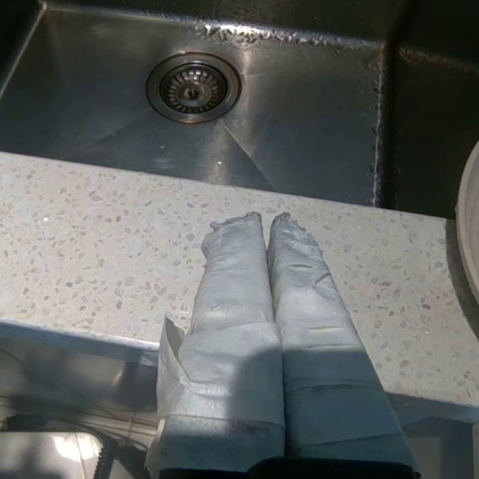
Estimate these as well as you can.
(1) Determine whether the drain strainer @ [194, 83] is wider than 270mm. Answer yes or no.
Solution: No
